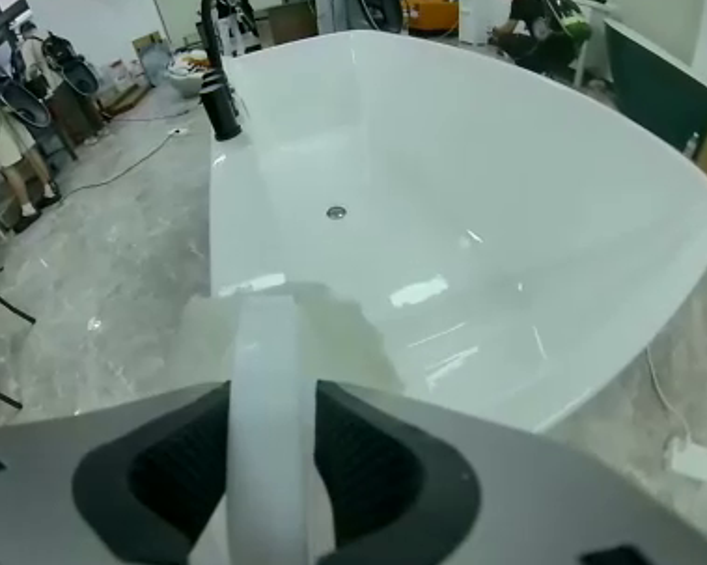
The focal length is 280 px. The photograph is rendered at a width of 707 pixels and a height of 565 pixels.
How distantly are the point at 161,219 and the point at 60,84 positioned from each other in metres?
2.851

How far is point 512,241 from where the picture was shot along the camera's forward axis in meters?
0.734

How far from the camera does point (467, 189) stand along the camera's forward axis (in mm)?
820

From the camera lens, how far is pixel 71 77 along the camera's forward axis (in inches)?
60.13

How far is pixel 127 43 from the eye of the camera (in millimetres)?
2933

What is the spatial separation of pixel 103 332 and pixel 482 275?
4.107 ft

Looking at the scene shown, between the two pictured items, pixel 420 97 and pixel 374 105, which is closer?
pixel 420 97

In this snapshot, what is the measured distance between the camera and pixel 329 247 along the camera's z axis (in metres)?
0.829

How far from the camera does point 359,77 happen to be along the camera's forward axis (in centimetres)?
110.6

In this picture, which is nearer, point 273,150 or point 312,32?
point 273,150

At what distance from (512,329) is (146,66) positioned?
609.9cm

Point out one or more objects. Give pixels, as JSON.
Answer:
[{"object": "handle", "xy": [271, 401]}]

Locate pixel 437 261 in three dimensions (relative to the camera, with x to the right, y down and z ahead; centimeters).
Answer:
(22.9, -5.3, 78.5)

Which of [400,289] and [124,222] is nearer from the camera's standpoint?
[400,289]

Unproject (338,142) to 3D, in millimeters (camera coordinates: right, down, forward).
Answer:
(-46, -635, 1200)

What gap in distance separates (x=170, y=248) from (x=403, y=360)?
39.30 inches

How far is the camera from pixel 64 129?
174.1cm

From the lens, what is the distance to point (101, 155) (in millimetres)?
1772
